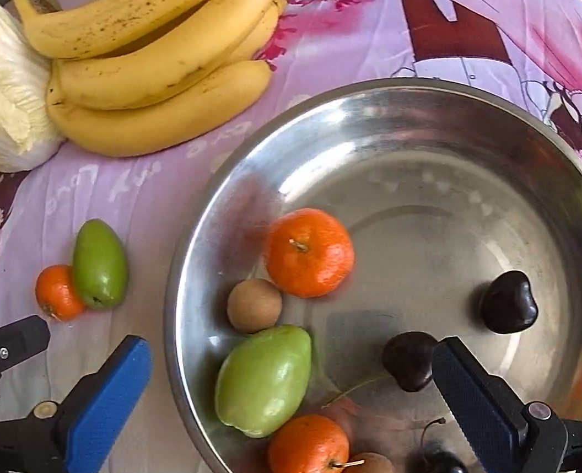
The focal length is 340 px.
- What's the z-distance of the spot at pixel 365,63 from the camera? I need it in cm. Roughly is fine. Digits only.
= 21
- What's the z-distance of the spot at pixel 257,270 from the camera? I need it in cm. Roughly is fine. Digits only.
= 18
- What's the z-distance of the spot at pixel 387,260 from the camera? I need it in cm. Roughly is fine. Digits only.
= 17
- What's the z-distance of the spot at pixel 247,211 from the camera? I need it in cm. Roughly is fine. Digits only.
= 17
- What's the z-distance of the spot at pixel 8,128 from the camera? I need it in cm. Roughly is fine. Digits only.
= 15
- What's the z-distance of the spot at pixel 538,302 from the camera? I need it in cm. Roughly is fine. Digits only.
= 14
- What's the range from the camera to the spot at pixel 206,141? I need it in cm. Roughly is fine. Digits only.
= 21
